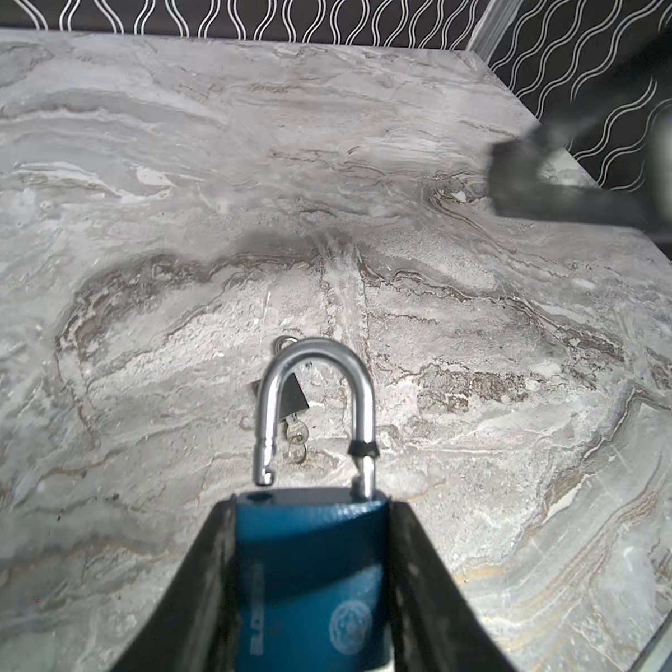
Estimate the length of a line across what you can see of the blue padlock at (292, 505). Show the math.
Real size ≈ 3.5 cm
Opposite edges: (237, 505), (387, 505)
Apparent size = 387 - 237 = 150 px
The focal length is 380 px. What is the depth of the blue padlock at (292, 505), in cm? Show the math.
Depth = focal length · real size / apparent size = 380 · 3.5 / 150 = 8.9 cm
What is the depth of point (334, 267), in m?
0.359
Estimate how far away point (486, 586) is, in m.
0.258
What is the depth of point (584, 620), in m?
0.265
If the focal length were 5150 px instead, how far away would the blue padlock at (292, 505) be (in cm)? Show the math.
Depth = focal length · real size / apparent size = 5150 · 3.5 / 150 = 120.2 cm
